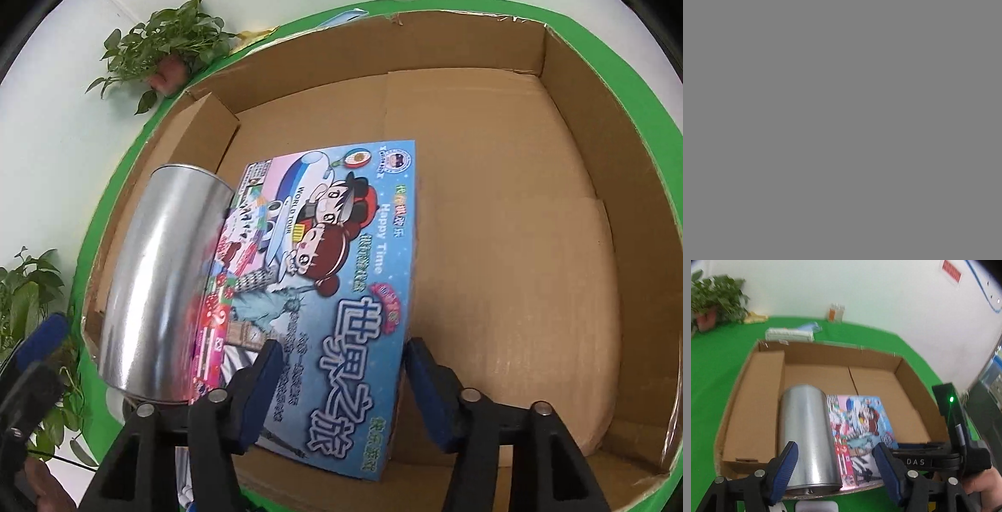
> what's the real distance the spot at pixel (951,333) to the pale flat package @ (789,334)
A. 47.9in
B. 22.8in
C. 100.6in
A
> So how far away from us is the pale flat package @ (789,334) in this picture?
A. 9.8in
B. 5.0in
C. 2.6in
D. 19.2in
D
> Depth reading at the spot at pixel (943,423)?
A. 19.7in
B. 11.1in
B
